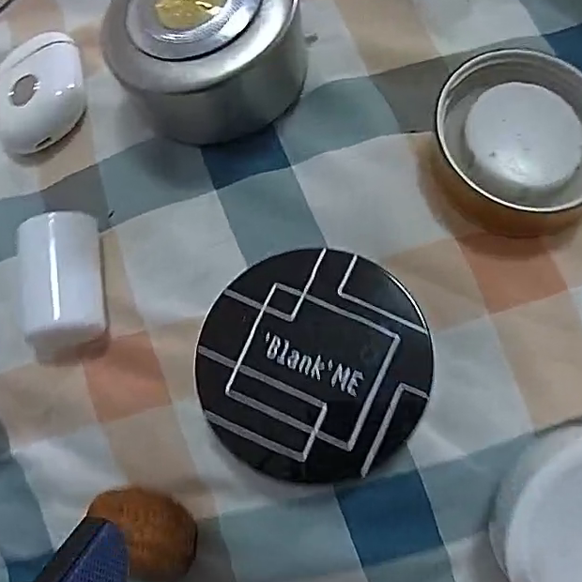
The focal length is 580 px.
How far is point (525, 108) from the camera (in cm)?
19.1
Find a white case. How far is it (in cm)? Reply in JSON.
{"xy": [39, 89], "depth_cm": 20.1}
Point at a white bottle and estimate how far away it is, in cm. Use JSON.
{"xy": [61, 288], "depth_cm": 18.7}
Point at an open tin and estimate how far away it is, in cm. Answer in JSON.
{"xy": [522, 142], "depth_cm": 18.9}
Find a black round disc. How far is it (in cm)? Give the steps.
Pixel: (316, 366)
Endpoints: (194, 366), (434, 366)
Apparent size = 434 − 194 = 240 px
True size ≈ 7.8 cm
Depth = focal length × true size / apparent size = 580 × 7.8 / 240 = 18.9 cm
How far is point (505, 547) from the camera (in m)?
0.168
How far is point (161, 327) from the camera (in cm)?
20.8
